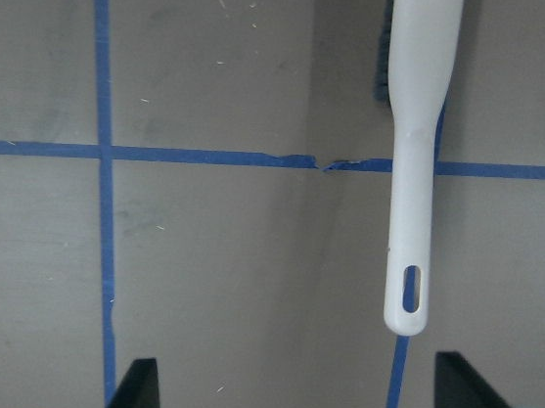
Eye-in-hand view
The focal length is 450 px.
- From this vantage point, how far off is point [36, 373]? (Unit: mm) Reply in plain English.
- From the lens, point [36, 373] is about 371mm away.
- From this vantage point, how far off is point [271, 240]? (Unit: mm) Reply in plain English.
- From the lens, point [271, 240] is about 347mm away.
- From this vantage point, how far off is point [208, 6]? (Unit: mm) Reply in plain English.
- From the lens, point [208, 6] is about 304mm away.
